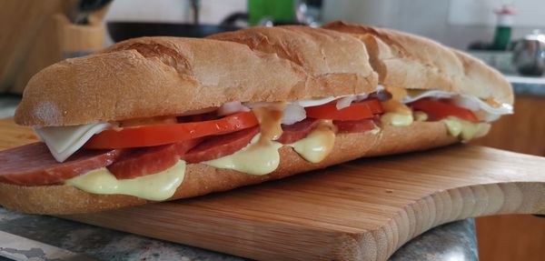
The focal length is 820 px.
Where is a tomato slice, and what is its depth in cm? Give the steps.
Location: (171, 132)
Endpoints: (84, 146), (256, 121)
Size in pixels = √((256 − 84)² + (146 − 121)²) = 174 px
True size ≈ 7.2 cm
Depth = focal length × true size ÷ size in pixels = 820 × 7.2 ÷ 174 = 33.9 cm
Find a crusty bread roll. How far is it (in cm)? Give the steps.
Location: (193, 78)
Endpoints: (24, 95), (367, 59)
Size in pixels = √((367 − 24)² + (95 − 59)²) = 345 px
True size ≈ 15.0 cm
Depth = focal length × true size ÷ size in pixels = 820 × 15.0 ÷ 345 = 35.7 cm
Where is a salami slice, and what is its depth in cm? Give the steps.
Location: (150, 159)
Endpoints: (111, 172), (202, 139)
Size in pixels = √((202 − 111)² + (172 − 139)²) = 97 px
True size ≈ 4.0 cm
Depth = focal length × true size ÷ size in pixels = 820 × 4.0 ÷ 97 = 33.8 cm
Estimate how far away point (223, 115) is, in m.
0.372
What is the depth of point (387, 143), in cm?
47.1
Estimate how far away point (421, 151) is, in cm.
50.8
